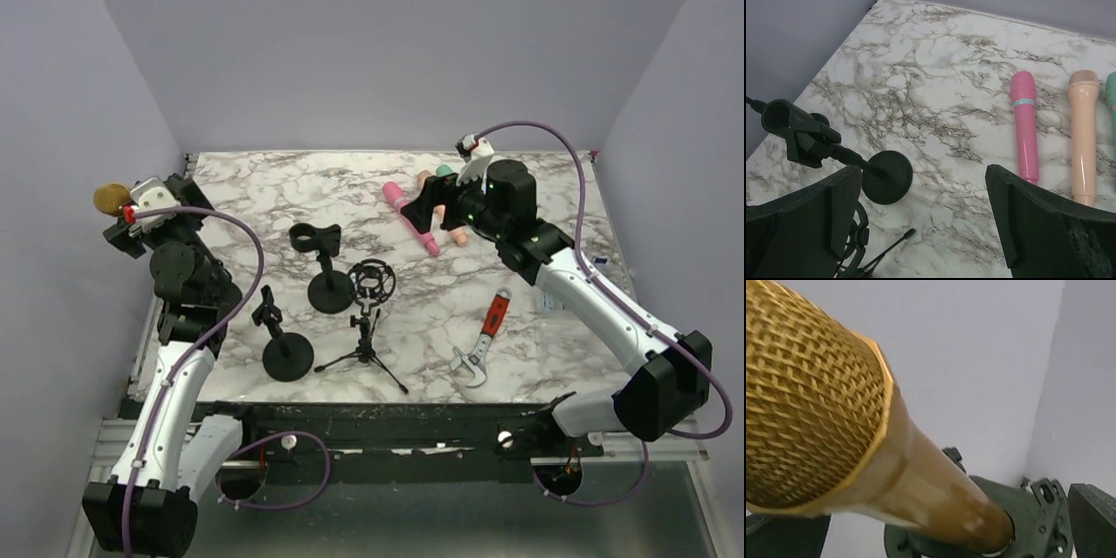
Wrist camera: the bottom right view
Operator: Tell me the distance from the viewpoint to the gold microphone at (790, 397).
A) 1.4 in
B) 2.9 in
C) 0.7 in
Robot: B
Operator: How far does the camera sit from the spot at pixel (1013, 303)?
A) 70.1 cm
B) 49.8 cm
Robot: B
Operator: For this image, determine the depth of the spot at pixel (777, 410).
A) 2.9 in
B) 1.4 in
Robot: A
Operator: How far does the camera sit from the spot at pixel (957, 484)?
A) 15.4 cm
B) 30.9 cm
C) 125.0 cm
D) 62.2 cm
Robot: A
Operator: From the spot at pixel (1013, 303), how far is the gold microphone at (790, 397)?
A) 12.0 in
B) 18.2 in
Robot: B
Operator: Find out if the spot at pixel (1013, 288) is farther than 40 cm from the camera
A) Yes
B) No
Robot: A
